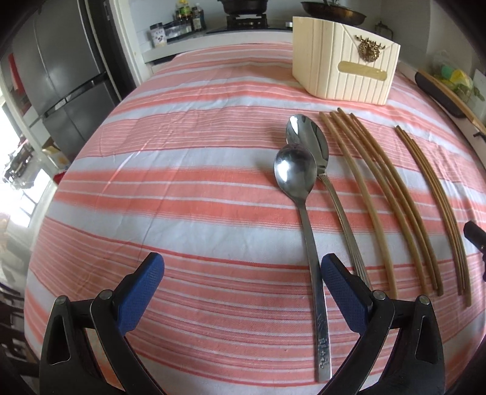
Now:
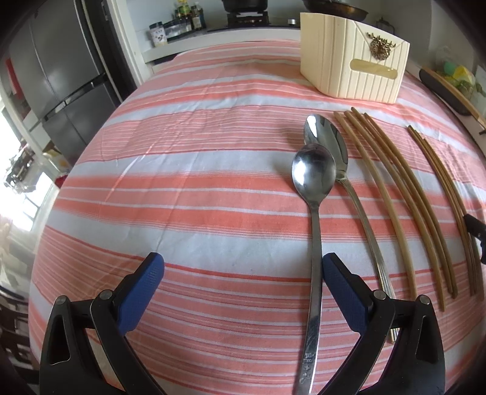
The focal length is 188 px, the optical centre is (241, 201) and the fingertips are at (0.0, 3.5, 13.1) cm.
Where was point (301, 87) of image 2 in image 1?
[291, 89]
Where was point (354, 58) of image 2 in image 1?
[341, 60]
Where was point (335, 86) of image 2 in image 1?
[323, 87]
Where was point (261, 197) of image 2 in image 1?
[242, 190]
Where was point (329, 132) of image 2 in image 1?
[309, 131]
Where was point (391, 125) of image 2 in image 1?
[377, 126]
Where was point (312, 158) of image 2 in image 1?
[295, 157]
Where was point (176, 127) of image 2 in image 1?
[169, 126]
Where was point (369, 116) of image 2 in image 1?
[355, 116]
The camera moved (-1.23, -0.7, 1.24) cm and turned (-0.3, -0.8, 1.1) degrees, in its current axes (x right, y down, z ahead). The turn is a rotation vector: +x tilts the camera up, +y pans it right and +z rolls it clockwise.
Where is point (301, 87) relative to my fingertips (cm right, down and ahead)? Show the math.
In image 1: (291, 89)
Lens distortion: too large to triangulate
Depth by eye ≈ 23.3 cm
Right of the camera ≈ 9.0 cm
Down from the camera ≈ -16.9 cm
Offset = (right, down, depth) - fingertips = (9.0, -16.9, 23.3) - (0.0, 3.5, 13.1) = (9.0, -20.4, 10.2) cm
Is that point where the fingertips would close? no
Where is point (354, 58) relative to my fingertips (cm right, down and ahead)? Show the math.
In image 1: (341, 60)
Lens distortion: too large to triangulate
Depth by eye ≈ 15.8 cm
Right of the camera ≈ 14.8 cm
Down from the camera ≈ -18.8 cm
Offset = (right, down, depth) - fingertips = (14.8, -18.8, 15.8) - (0.0, 3.5, 13.1) = (14.8, -22.3, 2.7) cm
Is that point where the fingertips would close? no
